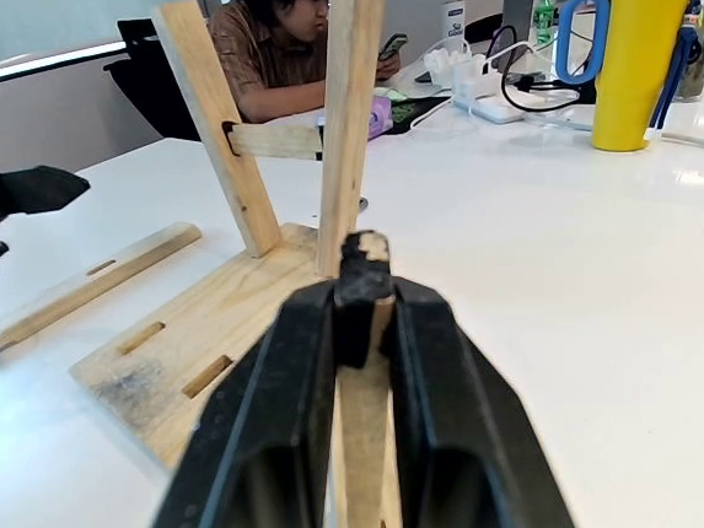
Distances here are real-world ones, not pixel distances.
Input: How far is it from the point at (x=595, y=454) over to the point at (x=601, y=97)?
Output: About 47.2cm apart.
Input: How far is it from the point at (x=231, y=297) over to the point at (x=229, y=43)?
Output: About 96.7cm apart.
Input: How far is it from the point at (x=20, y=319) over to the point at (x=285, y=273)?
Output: About 25.6cm apart.
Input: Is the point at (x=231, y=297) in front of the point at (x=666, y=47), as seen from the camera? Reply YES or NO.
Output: YES
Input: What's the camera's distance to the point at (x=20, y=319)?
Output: Roughly 34.9cm from the viewpoint.
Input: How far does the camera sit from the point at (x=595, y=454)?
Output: Close to 18.8cm.
